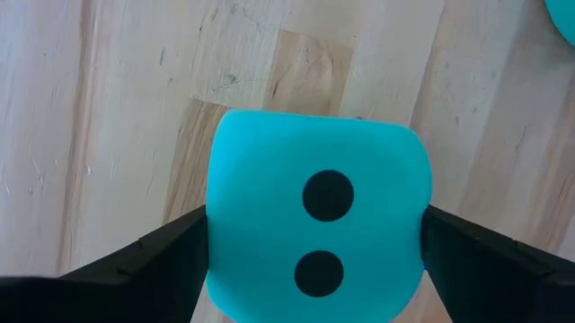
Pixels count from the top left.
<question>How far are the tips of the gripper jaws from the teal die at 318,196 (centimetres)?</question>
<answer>1.8 cm</answer>
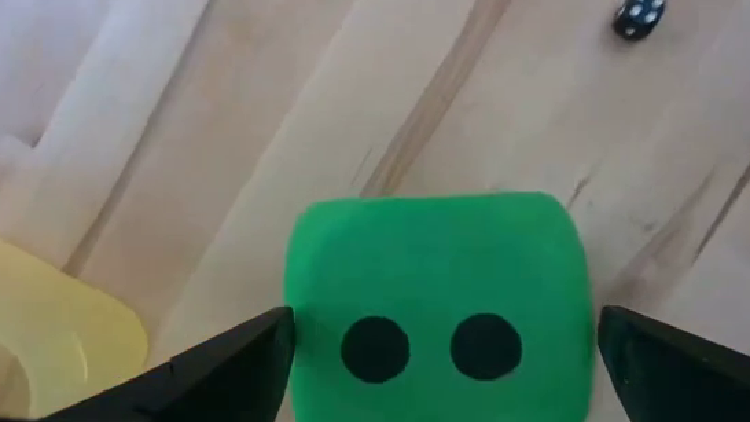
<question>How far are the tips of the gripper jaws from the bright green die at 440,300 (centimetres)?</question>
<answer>0.6 cm</answer>
